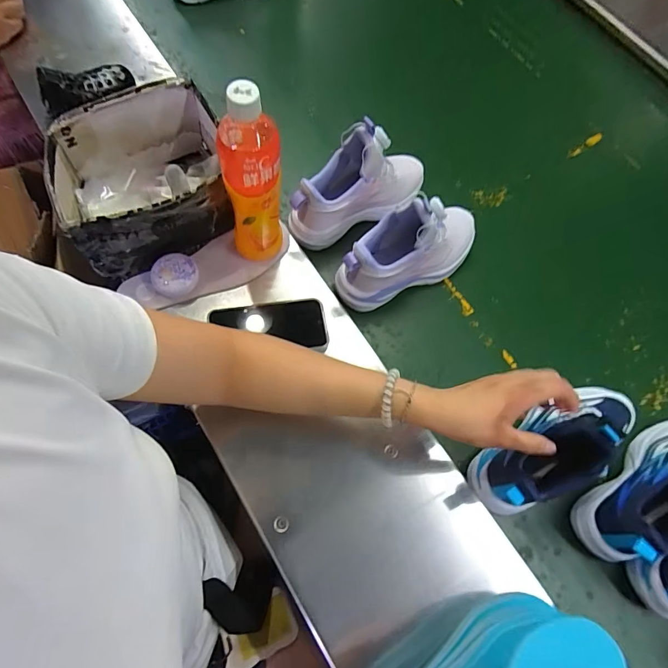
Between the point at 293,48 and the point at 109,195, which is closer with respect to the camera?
the point at 109,195

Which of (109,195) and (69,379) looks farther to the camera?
(109,195)

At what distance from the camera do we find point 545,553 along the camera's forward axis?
465 millimetres

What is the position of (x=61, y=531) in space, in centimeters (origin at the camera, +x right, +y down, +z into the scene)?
(-14.0, 10.2, 18.6)

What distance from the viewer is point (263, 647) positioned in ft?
1.549

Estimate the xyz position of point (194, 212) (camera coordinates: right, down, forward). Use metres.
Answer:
(-0.169, -0.143, 0.478)

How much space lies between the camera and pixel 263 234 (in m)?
0.510

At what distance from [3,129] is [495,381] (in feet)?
3.224

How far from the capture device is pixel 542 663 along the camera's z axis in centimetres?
31.9

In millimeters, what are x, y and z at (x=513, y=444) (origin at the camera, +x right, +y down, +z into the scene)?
(168, 106, 376)

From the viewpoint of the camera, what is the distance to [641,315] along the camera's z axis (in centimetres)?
62.3

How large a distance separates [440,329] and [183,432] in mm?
388

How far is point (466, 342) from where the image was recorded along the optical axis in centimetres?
57.4

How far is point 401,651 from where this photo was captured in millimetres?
421

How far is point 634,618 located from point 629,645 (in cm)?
3.0

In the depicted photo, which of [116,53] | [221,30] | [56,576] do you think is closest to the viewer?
[56,576]

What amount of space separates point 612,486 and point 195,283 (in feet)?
1.881

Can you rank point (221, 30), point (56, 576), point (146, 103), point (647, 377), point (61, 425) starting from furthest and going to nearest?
1. point (221, 30)
2. point (647, 377)
3. point (146, 103)
4. point (61, 425)
5. point (56, 576)

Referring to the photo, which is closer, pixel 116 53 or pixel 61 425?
pixel 61 425

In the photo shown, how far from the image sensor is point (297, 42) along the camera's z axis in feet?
2.930

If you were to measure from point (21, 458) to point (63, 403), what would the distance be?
1.54 inches

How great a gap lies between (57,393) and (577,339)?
0.637 metres

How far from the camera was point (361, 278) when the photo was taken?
0.533 meters
